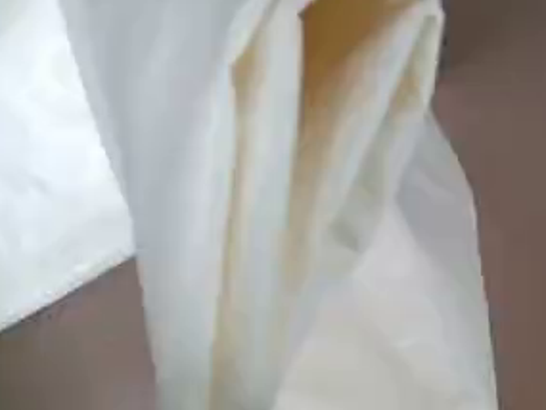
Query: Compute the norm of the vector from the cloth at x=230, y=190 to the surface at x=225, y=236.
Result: 0.7 cm
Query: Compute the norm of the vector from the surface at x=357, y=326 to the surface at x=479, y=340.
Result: 5.6 cm
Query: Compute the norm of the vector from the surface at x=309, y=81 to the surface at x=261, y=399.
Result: 5.4 cm
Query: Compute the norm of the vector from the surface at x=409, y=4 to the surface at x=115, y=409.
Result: 49.4 cm
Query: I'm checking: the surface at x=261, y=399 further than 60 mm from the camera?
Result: Yep
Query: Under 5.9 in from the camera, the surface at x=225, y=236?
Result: Yep
